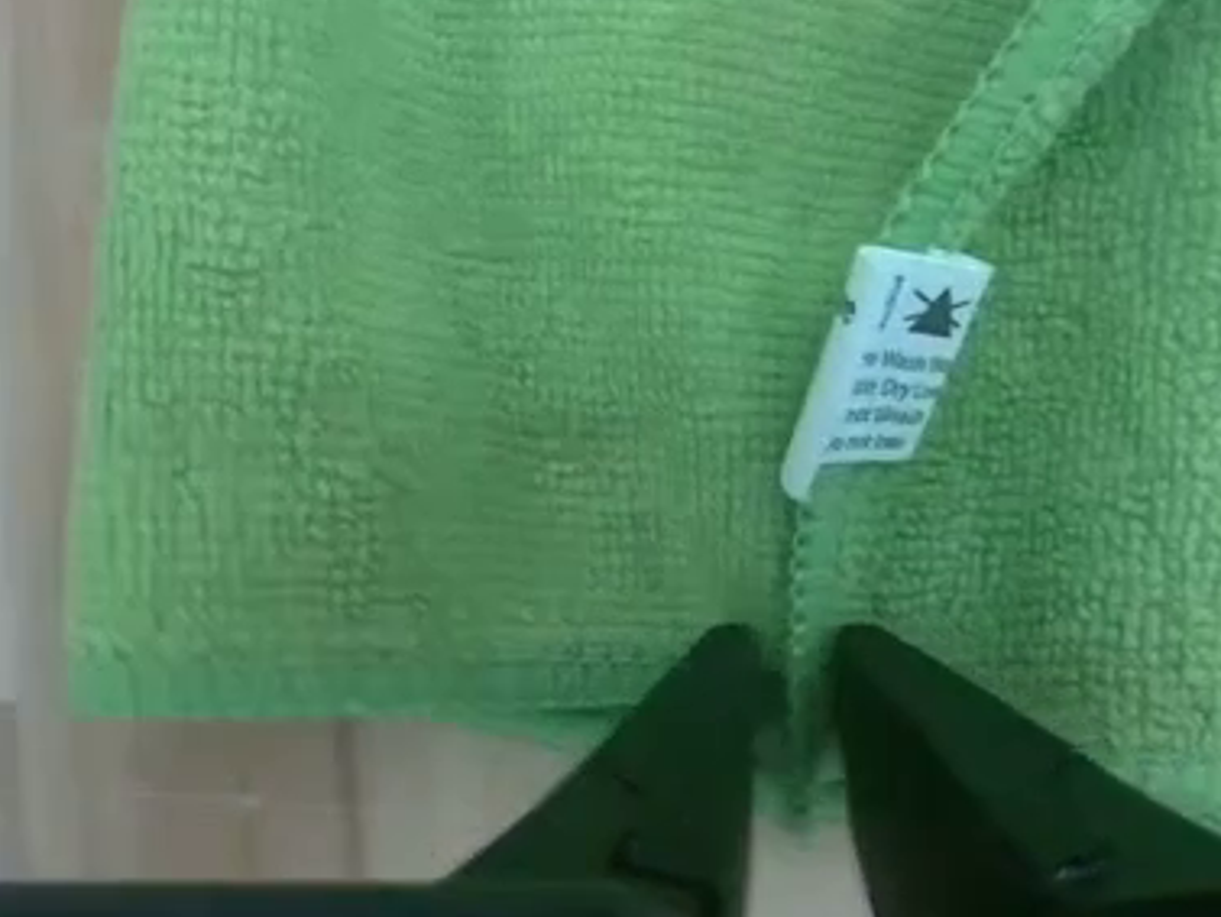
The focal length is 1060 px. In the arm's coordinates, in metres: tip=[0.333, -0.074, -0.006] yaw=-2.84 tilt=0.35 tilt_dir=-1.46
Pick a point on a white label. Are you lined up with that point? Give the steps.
White label: pixel (885, 364)
Spot straight below the gripper: (793, 660)
Error right in the picture ≈ 0.008 m
Error up in the picture ≈ 0.030 m
Picture right, in the arm's axes = (cos(yaw), sin(yaw)) = (cos(-2.84), sin(-2.84)) = (-0.955, -0.297)
Picture up, in the arm's axes = (-sin(yaw), cos(yaw)) = (0.297, -0.955)
Move = error right × picture right + error up × picture up = 0.008 × (-0.955, -0.297) + 0.030 × (0.297, -0.955) = (0.001, -0.031) m
Target = tip + move = (0.333, -0.074) + (0.001, -0.031) = (0.334, -0.105) m
Length of the move = √(0.001² + (-0.031)²) = 0.031 m
Lined up (within 0.02 m)? 0.031 ≥ 0.02, so no
